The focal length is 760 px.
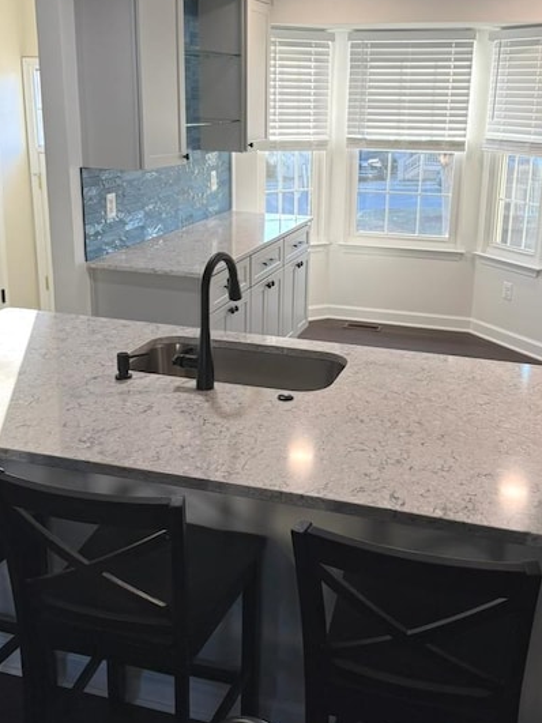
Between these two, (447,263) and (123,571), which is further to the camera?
(447,263)

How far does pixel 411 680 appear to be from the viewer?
146 cm

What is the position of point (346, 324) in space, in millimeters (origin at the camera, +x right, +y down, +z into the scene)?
(601, -296, 5996)

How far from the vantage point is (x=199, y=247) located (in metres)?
4.25

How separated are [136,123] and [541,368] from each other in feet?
7.34

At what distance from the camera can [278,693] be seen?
2.10 m

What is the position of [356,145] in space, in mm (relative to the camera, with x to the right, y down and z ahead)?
(666, -1695, 5806)

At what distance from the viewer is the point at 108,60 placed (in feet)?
11.5

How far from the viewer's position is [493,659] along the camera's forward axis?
153 centimetres

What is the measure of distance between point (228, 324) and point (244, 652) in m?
2.32

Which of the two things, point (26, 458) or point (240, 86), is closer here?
point (26, 458)

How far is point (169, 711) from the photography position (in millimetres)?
2217

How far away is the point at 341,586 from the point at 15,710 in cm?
131

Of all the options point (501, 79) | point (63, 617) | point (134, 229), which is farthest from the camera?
point (501, 79)

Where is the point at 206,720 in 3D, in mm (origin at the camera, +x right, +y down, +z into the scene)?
(-174, 980, 2182)

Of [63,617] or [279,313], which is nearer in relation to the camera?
[63,617]

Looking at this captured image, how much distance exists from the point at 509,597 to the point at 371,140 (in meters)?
4.95

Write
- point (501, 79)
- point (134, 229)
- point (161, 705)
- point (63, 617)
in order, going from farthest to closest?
point (501, 79)
point (134, 229)
point (161, 705)
point (63, 617)

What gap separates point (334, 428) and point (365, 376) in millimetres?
382

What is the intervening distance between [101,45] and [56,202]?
77 centimetres

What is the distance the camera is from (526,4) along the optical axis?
4548 mm

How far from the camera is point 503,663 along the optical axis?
5.02ft

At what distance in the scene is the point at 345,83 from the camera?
18.6ft
